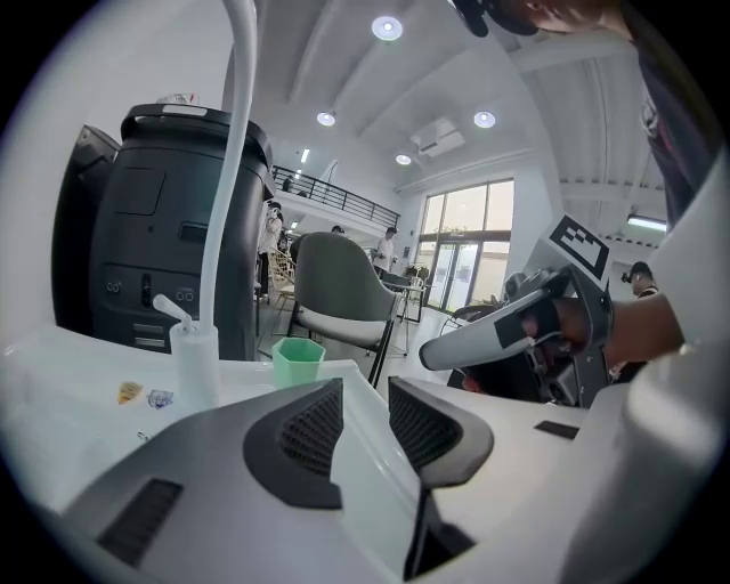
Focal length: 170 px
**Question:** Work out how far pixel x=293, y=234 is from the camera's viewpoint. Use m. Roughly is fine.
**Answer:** The camera is 6.0 m from pixel x=293, y=234.

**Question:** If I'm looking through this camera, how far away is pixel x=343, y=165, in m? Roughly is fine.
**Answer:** Estimated at 5.0 m.

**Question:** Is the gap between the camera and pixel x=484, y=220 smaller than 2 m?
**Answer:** no

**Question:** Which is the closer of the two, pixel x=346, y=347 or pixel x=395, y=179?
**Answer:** Should be pixel x=346, y=347.

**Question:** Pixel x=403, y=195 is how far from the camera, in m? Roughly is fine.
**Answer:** Somewhere near 6.2 m.

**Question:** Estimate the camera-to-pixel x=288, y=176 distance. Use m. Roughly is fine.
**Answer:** Approximately 4.7 m.

